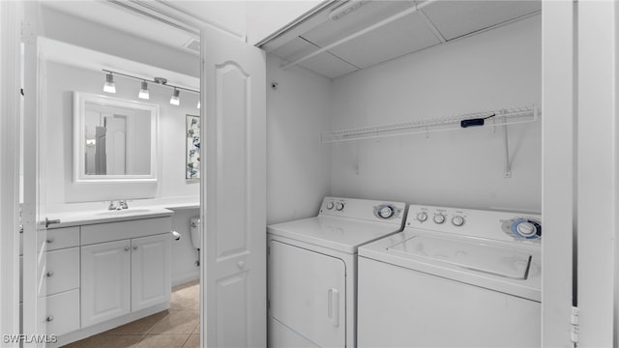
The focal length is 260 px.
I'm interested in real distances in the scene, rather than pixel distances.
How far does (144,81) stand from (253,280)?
2508 mm

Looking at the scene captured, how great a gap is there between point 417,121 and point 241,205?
4.34ft

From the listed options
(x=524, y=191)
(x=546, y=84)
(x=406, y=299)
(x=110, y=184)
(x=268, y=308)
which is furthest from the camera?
(x=110, y=184)

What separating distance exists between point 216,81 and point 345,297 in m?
1.36

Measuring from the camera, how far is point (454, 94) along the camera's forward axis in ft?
5.51

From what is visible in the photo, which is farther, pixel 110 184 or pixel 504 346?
pixel 110 184

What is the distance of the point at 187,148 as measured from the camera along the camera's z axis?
10.9 feet

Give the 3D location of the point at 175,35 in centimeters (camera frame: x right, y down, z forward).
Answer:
(-120, -124, 231)

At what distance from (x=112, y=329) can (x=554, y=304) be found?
3.04m

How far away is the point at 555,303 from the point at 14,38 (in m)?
2.01

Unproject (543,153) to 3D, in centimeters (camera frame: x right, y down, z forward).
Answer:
(64, -6, 71)

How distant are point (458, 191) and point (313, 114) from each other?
1.25m

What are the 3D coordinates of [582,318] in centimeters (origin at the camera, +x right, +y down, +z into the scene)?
(68, 36, 64)

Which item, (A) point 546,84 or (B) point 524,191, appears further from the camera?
(B) point 524,191

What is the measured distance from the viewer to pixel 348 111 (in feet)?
7.38

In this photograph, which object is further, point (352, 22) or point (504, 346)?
point (352, 22)

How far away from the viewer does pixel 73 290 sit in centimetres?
202

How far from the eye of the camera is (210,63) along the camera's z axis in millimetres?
1418

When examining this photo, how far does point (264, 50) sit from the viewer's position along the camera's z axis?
172cm

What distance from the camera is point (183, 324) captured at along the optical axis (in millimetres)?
2355

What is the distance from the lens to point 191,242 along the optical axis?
3.27 metres

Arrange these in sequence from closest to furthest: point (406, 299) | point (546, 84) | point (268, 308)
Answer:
point (546, 84), point (406, 299), point (268, 308)

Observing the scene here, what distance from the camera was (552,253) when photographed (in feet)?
2.26
